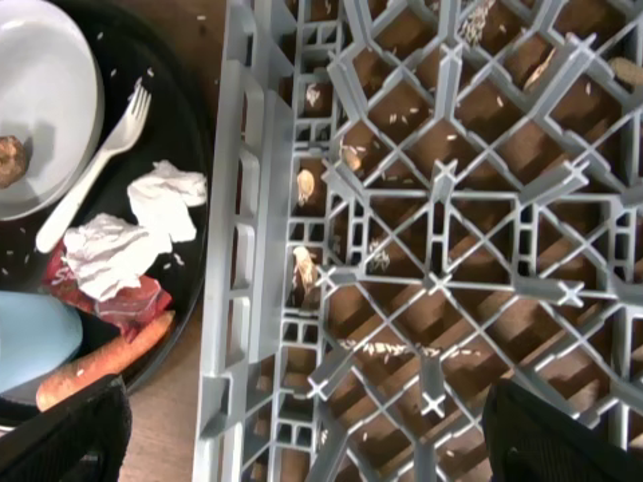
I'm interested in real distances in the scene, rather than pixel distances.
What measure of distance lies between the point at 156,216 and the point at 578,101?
28.6 cm

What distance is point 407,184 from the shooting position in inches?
11.14

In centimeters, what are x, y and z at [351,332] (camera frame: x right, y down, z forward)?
(2.0, 6.2, 29.5)

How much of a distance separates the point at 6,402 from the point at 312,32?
387mm

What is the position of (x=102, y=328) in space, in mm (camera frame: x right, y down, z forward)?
(-175, 70, 337)

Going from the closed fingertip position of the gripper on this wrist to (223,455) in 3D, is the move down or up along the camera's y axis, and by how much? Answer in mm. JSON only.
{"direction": "down", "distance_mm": 79}

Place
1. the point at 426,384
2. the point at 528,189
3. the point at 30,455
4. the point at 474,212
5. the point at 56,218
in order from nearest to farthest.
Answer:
the point at 30,455 → the point at 426,384 → the point at 528,189 → the point at 474,212 → the point at 56,218

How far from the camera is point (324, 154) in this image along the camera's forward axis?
0.955ft

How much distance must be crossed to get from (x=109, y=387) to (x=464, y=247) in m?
0.23

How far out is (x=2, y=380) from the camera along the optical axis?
0.886 ft

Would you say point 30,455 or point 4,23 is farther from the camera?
point 4,23

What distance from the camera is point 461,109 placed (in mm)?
285

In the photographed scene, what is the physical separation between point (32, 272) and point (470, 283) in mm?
348

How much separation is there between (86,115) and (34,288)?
6.01 inches

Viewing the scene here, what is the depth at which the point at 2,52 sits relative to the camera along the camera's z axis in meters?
0.37

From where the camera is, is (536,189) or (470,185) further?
(470,185)

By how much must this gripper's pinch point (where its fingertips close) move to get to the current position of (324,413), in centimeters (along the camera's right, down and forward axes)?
(0.7, 7.9, 19.4)

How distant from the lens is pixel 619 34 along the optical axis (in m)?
0.26

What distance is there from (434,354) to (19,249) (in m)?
0.35

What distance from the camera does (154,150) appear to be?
1.097ft

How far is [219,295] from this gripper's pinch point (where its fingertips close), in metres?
0.13

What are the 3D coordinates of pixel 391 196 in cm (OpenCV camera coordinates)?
(4.4, -2.9, 27.9)

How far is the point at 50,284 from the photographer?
1.118 feet

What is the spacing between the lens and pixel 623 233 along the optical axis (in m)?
0.25

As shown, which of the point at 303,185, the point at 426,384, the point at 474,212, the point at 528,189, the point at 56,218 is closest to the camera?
the point at 426,384

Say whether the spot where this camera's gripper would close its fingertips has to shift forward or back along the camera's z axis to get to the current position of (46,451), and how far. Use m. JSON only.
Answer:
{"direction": "back", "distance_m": 0.031}

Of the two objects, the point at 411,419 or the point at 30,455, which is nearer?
the point at 30,455
